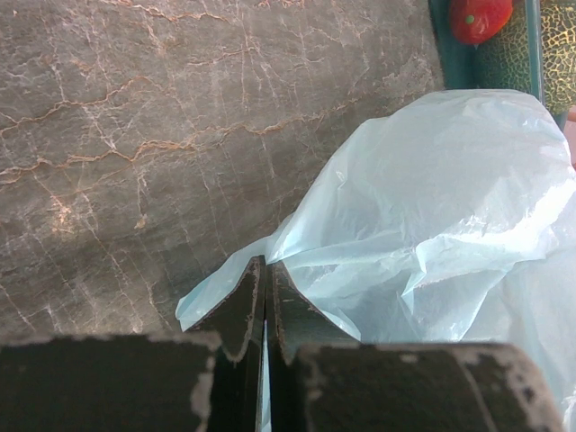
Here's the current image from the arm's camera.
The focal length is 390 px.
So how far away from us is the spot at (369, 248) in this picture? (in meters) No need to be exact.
About 0.17 m.

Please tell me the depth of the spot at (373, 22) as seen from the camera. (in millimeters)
About 286 mm.

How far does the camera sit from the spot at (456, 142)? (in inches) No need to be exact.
About 7 in.

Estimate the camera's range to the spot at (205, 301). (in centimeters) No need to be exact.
About 17 cm.

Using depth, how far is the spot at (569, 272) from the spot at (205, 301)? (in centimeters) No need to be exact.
About 17 cm.

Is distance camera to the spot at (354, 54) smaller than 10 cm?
Nope.

